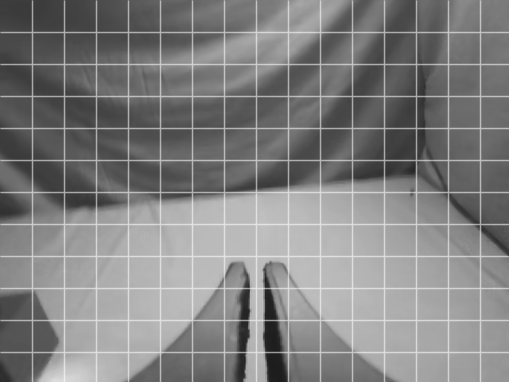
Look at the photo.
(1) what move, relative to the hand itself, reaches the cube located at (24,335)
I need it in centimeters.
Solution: left: 22.7, then down: 23.6, then forward: 20.1
